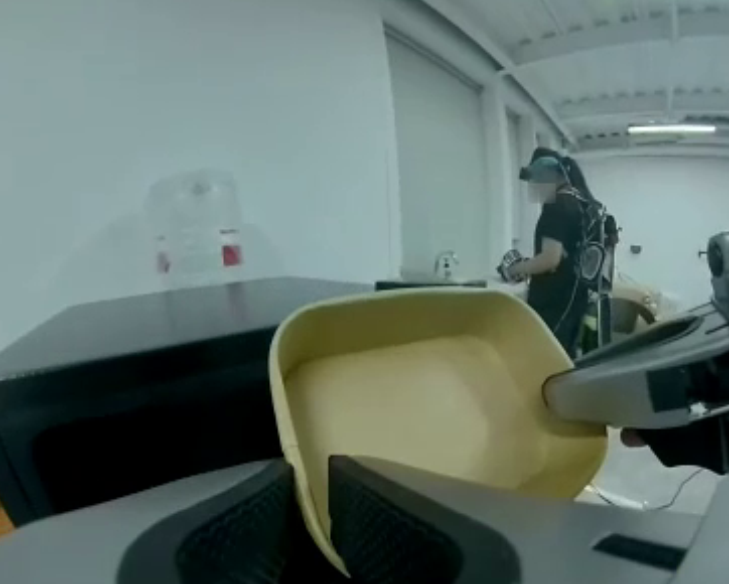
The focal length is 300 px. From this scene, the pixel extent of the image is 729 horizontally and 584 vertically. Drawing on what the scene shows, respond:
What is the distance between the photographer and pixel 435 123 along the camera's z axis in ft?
6.955

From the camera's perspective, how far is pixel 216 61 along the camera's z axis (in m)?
0.888

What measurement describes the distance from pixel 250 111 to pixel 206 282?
722 millimetres

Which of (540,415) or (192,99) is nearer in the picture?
(540,415)

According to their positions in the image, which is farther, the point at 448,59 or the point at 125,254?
the point at 448,59

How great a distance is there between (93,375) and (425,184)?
2145 mm

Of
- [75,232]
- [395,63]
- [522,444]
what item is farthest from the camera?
[395,63]

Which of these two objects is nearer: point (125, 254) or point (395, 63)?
point (125, 254)

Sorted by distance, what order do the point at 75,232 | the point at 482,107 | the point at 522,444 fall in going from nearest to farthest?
the point at 522,444 < the point at 75,232 < the point at 482,107

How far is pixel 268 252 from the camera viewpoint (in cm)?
111.6

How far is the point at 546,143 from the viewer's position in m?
3.750

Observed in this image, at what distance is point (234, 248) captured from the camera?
2.550ft

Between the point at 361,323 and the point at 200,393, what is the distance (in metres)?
0.099

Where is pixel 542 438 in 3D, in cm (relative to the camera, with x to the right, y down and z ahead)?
(11.3, 8.7, 16.9)

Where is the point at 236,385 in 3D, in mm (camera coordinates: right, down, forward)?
(-74, 55, 161)

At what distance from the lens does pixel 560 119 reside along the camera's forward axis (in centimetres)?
373.9

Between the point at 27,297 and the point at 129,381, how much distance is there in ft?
3.091

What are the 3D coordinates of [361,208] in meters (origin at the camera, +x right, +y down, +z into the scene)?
(-0.008, -0.397, 1.434)

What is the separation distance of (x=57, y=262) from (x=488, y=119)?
3.338m

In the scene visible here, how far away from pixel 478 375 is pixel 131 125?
1.124 meters

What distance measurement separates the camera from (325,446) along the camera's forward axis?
134 millimetres

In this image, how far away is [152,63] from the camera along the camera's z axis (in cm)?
73.5

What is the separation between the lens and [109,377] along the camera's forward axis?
0.375 ft
